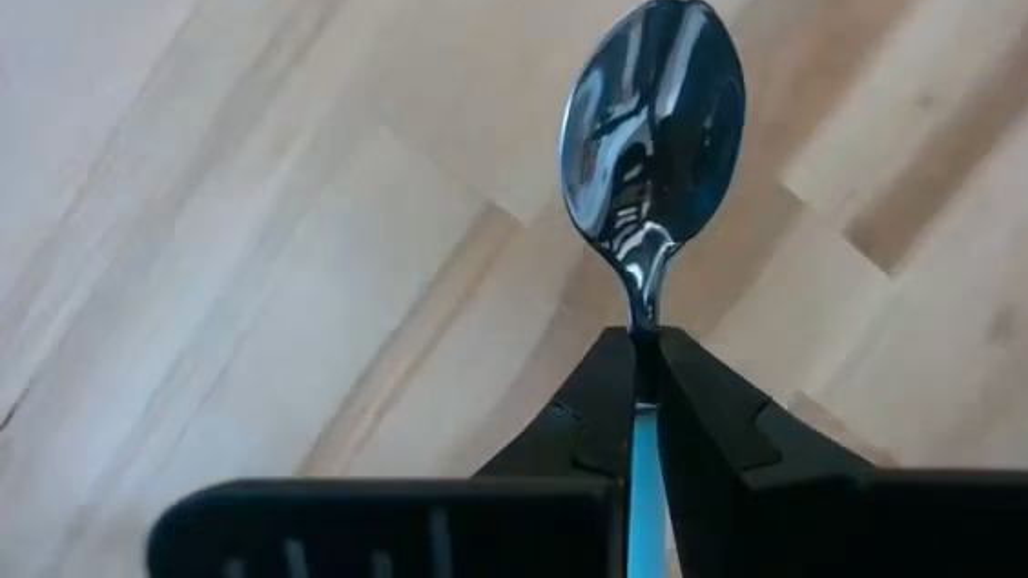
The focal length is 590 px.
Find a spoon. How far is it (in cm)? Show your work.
Position in the image: (653, 119)
Opposite edges: (564, 126), (721, 198)
Apparent span = sqrt((721 - 564)**2 + (198 - 126)**2) = 173 px
True span ~ 3.0 cm
Depth = focal length * true span / apparent span = 590 * 3.0 / 173 = 10.2 cm
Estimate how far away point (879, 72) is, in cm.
14.5
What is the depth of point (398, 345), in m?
0.145
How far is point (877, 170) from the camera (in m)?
0.151
